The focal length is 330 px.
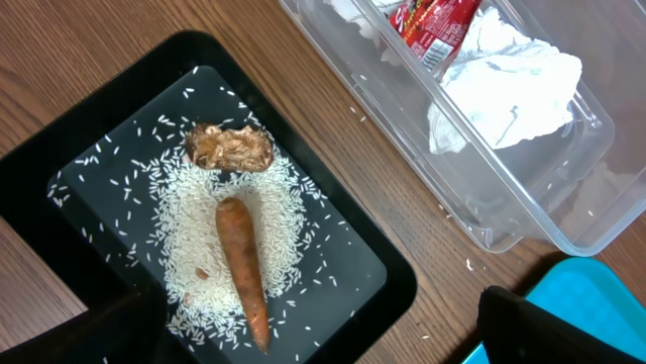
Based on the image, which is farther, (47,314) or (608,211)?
(47,314)

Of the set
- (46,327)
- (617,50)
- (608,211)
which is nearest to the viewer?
(608,211)

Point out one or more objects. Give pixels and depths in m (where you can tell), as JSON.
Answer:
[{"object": "black tray", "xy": [102, 172], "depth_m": 0.259}, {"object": "clear bin", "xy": [525, 203]}, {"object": "red wrapper", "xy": [434, 21], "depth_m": 0.281}, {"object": "carrot", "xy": [243, 267], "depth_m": 0.246}]

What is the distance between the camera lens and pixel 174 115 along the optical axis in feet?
0.883

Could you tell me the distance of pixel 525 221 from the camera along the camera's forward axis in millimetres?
226

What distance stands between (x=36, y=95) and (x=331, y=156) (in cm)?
24.2

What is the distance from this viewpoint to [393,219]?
0.968 feet

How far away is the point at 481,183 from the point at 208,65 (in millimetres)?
241

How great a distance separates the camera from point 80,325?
0.214ft

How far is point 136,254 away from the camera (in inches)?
10.19

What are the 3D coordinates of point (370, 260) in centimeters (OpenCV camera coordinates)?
(4.0, 6.7, 28.6)

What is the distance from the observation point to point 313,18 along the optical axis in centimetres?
28.9

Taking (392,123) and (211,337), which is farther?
(392,123)

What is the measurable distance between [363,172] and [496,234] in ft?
0.458

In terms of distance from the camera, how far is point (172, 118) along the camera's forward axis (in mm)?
269

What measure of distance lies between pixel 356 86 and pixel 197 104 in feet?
0.454

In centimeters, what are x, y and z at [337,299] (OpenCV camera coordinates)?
(1.1, 9.9, 28.0)

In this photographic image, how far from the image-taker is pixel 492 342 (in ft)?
0.292
